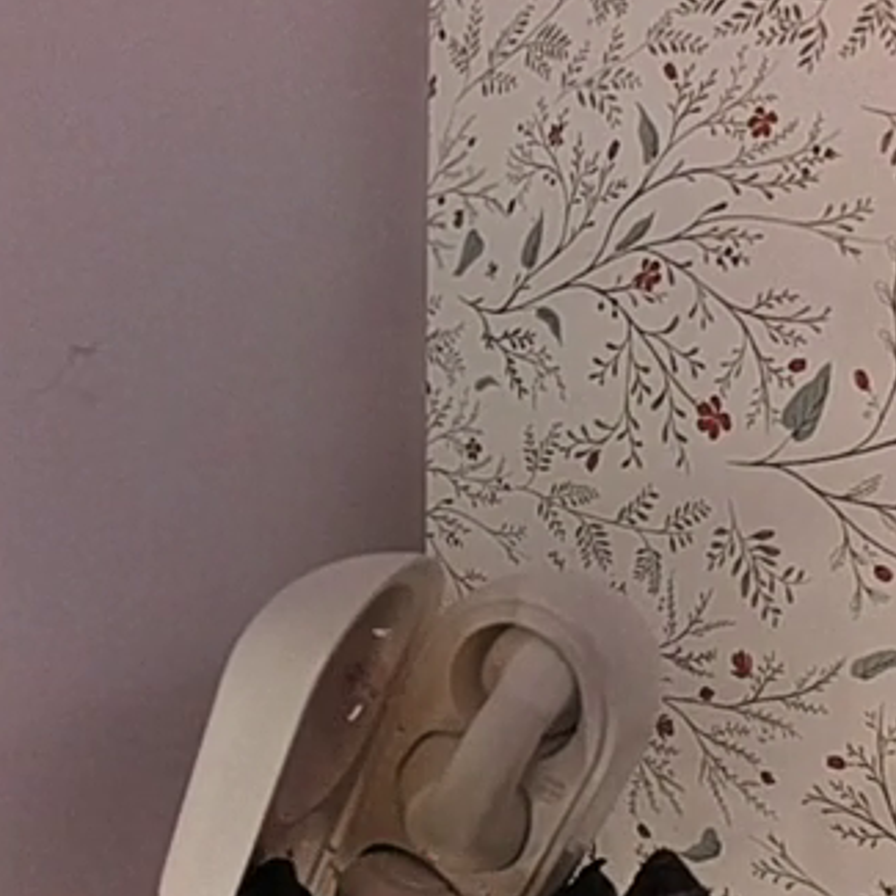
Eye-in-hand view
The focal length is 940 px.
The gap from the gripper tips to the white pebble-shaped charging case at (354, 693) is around 1 inch.
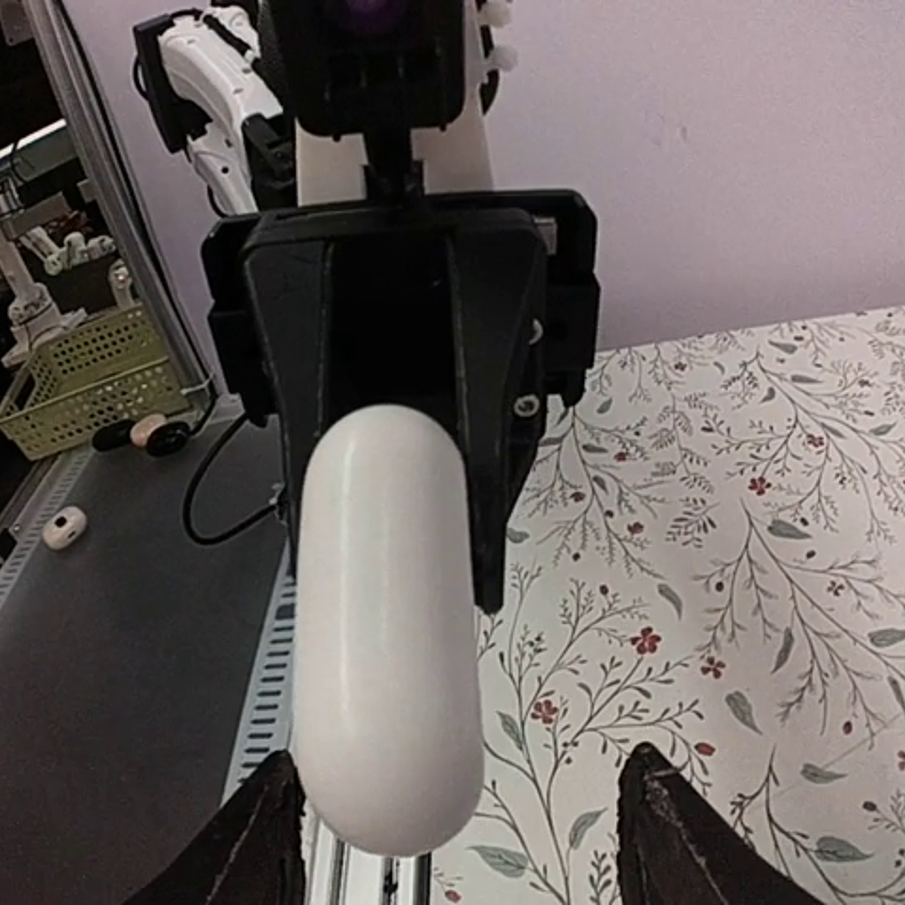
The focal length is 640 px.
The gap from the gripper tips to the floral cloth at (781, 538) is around 15 inches.
